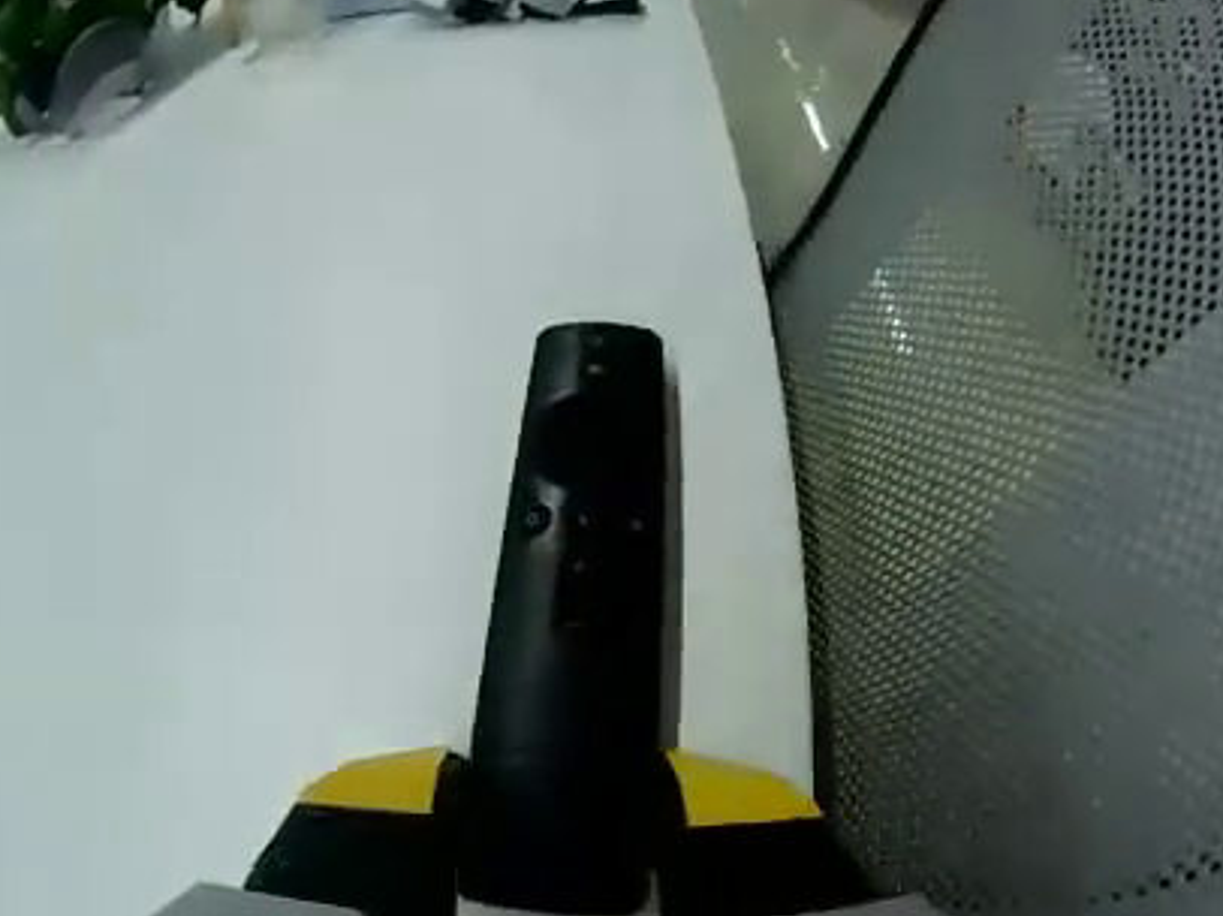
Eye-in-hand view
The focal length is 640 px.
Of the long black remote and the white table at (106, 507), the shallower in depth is the long black remote.
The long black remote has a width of 0.035 metres.
